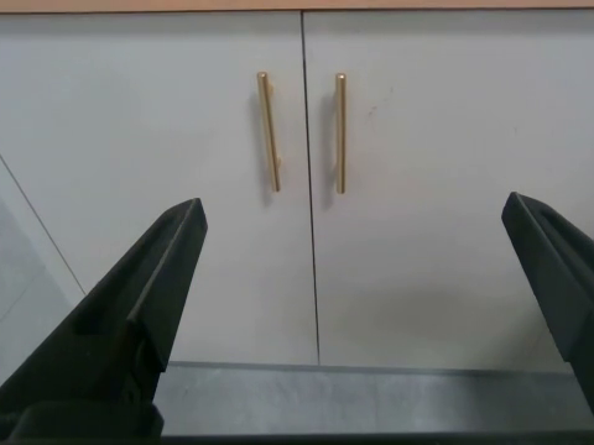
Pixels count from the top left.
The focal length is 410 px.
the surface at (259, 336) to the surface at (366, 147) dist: 40.8 cm
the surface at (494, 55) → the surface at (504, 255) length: 29.3 cm
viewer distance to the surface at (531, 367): 74.1 cm
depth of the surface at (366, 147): 44.8 cm
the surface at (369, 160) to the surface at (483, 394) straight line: 61.5 cm
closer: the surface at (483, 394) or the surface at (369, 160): the surface at (369, 160)
